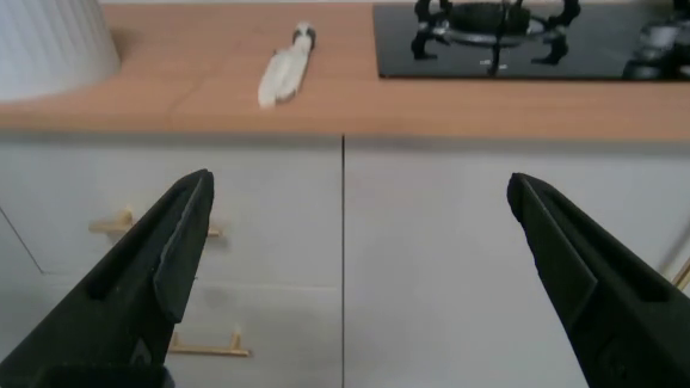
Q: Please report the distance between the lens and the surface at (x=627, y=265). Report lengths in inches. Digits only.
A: 3.4
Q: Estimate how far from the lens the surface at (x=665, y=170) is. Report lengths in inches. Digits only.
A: 16.2
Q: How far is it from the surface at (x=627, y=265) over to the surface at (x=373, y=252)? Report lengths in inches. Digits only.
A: 16.2
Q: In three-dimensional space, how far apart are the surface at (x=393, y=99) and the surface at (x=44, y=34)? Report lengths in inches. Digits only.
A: 13.6
